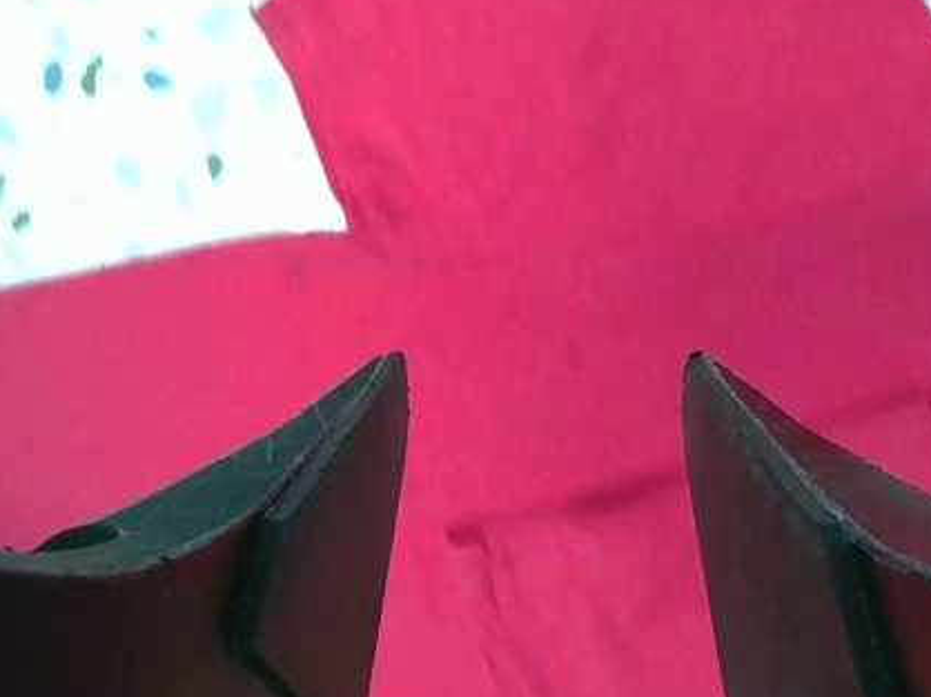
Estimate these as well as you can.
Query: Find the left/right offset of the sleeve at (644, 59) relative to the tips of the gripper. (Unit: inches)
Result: 1.2 to the right
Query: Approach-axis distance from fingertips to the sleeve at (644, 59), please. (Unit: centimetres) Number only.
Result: 14.6
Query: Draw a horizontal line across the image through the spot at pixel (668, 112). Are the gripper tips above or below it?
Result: below
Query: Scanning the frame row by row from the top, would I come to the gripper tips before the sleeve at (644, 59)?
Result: no
